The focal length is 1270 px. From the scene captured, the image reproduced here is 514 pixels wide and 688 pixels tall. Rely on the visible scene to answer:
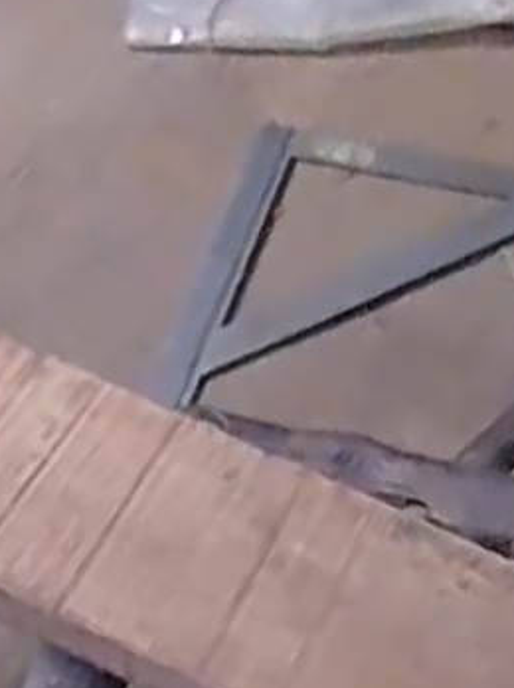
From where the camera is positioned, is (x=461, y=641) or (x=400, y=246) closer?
(x=461, y=641)

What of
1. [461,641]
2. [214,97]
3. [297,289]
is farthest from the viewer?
[214,97]

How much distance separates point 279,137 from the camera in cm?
136.2

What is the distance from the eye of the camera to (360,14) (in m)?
1.445

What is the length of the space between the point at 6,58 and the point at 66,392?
2.943ft

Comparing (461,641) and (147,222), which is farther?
(147,222)

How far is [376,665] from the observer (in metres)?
0.549

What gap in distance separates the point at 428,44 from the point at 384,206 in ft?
0.800

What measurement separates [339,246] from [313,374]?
6.31 inches

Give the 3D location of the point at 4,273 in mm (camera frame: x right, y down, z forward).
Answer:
(-259, -71, 1334)

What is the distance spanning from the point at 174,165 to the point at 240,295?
0.203 m

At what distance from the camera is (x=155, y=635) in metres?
0.550

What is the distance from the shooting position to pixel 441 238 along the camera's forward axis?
50.85 inches

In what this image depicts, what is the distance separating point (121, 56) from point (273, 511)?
937mm

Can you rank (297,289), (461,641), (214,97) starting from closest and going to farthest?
(461,641)
(297,289)
(214,97)

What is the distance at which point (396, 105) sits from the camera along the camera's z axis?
1.401m

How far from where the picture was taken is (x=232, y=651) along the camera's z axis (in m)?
0.547

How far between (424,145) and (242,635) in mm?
904

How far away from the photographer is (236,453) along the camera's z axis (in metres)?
0.617

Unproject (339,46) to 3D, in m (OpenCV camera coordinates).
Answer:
(0.093, -0.331, 1.441)

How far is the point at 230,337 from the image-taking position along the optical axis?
1207 millimetres

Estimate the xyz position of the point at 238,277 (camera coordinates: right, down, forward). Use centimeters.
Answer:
(-1.8, -6.4, 125.4)
